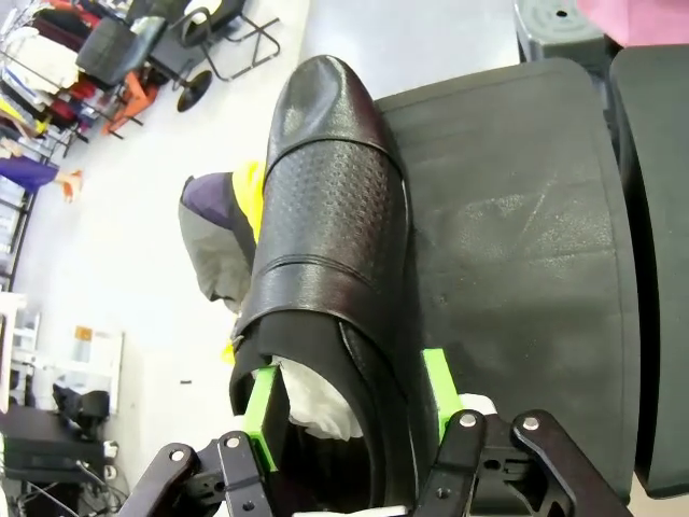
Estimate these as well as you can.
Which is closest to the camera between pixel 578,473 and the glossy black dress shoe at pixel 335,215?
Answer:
pixel 578,473
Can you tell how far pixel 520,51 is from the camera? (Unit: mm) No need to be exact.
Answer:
999
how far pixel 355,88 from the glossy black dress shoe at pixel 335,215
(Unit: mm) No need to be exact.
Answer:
86
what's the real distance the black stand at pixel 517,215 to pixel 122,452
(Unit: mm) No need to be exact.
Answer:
2369
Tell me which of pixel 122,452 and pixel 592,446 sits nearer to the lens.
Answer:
pixel 592,446
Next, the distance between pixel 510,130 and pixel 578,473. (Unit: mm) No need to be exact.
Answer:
173
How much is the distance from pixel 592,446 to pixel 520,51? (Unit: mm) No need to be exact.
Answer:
1195
